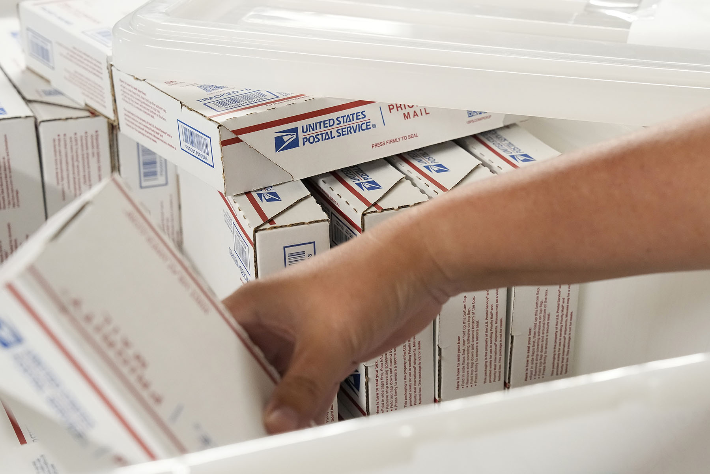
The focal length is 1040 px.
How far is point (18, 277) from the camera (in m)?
0.34
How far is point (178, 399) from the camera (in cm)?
37.0
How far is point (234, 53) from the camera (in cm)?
58.9
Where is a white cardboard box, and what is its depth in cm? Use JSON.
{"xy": [275, 130], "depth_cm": 57.0}
